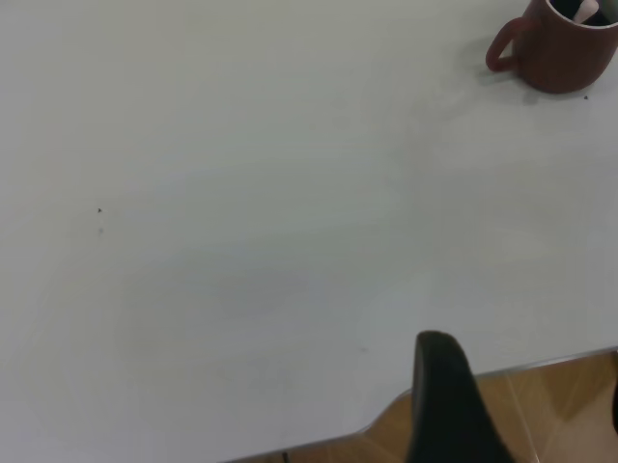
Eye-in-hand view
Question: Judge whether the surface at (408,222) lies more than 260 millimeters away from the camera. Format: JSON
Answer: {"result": true}

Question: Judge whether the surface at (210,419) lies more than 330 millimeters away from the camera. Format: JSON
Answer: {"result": true}

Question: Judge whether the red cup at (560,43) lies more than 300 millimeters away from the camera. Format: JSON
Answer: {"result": true}

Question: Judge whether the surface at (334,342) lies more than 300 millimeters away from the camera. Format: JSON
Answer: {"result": true}

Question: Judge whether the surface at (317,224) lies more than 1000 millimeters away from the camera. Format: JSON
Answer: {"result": false}

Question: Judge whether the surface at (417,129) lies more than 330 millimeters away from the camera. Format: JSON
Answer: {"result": true}

